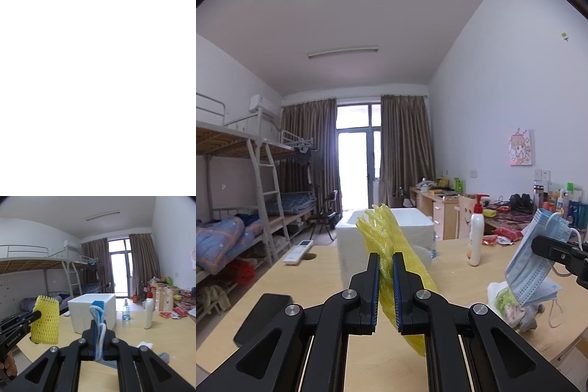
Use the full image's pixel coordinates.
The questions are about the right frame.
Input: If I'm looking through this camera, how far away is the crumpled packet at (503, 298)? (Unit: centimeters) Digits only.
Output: 24.8
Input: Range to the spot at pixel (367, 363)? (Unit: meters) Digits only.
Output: 0.175
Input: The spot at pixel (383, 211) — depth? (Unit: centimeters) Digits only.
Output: 14.4
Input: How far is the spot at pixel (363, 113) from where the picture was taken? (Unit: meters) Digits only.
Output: 3.799
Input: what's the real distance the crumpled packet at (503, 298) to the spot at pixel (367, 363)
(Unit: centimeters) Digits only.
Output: 24.9
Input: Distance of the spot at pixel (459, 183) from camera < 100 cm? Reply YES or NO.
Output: NO
